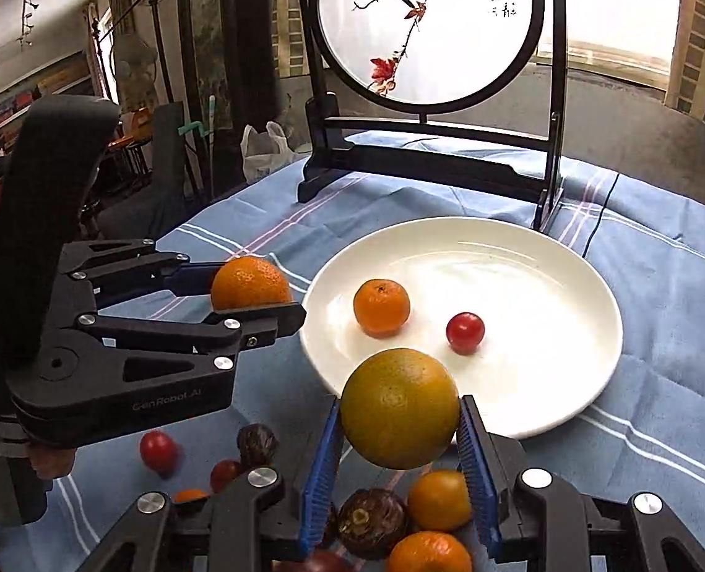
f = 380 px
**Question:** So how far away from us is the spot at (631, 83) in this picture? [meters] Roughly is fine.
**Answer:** 0.69 m

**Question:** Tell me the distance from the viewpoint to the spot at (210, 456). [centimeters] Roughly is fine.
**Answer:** 24 cm

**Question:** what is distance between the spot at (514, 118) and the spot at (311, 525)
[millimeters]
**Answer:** 1187 mm

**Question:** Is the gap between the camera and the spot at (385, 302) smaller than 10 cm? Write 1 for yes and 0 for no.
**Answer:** 0

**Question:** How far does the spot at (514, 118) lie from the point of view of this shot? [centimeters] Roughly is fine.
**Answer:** 99 cm

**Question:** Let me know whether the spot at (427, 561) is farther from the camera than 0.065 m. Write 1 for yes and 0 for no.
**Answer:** 1

